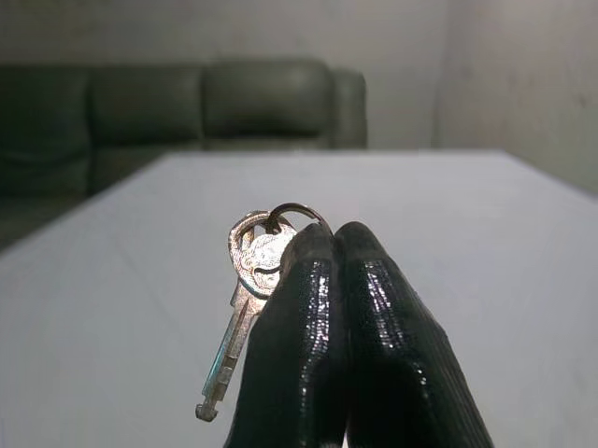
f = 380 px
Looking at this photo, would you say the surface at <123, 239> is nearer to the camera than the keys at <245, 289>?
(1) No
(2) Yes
(1)
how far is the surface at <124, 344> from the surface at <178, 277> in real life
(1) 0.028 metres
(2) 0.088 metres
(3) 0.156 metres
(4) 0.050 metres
(2)
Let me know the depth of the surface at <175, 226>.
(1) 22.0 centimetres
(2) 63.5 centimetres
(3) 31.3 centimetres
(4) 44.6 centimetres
(4)
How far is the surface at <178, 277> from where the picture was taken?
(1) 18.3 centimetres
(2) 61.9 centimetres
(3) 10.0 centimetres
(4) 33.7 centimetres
(4)
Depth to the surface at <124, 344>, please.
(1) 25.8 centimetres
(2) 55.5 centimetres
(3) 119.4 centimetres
(1)
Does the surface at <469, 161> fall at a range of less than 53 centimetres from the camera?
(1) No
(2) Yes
(1)
